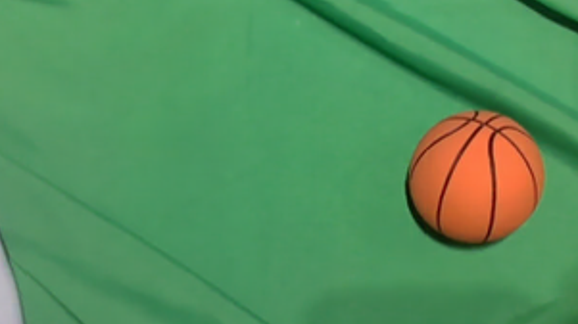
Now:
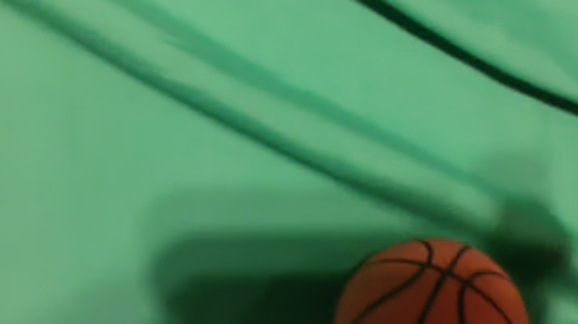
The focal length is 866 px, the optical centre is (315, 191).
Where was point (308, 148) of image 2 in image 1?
[403, 52]
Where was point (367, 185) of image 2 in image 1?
[443, 80]
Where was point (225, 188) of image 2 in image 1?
[345, 75]
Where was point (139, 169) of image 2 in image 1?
[290, 58]
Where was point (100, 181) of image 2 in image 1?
[264, 64]
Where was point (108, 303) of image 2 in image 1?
[263, 145]
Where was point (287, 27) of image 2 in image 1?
out of view
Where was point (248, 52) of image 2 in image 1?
out of view
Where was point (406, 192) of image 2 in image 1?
[470, 87]
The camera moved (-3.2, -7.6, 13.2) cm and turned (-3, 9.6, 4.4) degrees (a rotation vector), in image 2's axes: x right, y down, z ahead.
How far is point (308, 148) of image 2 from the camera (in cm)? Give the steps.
Same point in image 1: (403, 52)
Lens distortion: small
Without the rotation = (403, 52) rotated by (3, -9.6, -4.4) degrees = (245, 4)
Shift in y = 4 - 148 = -144 px
Pixels from centre = 4 - 191 = -187 px
Depth = (focal length * move down - pixels from centre * move ahead) / shift = (866 * (-7.6) - (-187) * 13.2) / (-144) = (-6581.6 - (-2468.4)) / (-144) = -4113.2 / (-144) = 28.6 cm
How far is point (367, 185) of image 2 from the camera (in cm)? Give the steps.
Same point in image 1: (443, 80)
Lens distortion: small
Without the rotation = (443, 80) rotated by (3, -9.6, -4.4) degrees = (287, 31)
Shift in y = 31 - 185 = -154 px
Pixels from centre = 31 - 191 = -160 px
Depth = (focal length * move down - pixels from centre * move ahead) / shift = (866 * (-7.6) - (-160) * 13.2) / (-154) = (-6581.6 - (-2112)) / (-154) = -4469.6 / (-154) = 29.0 cm
